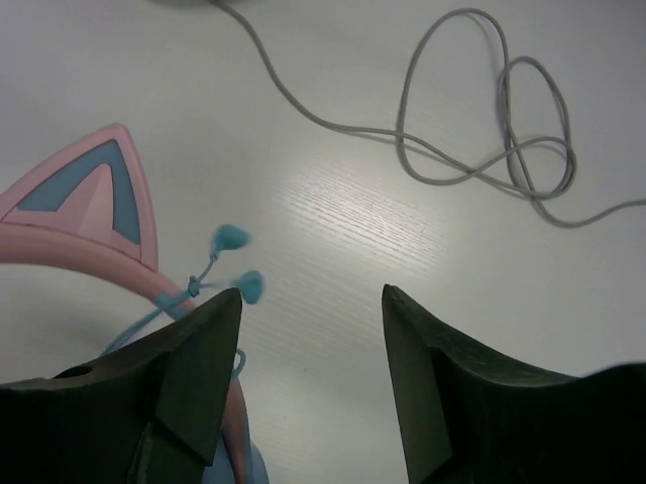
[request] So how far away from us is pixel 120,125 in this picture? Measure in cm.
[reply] 30.8
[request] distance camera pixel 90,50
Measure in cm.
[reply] 31.0
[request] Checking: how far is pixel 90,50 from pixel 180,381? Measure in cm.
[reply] 32.6
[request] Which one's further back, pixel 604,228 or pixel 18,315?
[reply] pixel 604,228
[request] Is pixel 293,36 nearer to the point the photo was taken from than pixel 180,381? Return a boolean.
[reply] false
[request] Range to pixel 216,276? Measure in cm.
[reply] 31.1
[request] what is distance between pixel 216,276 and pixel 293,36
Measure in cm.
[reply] 21.8
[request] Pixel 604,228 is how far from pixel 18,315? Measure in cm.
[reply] 51.2
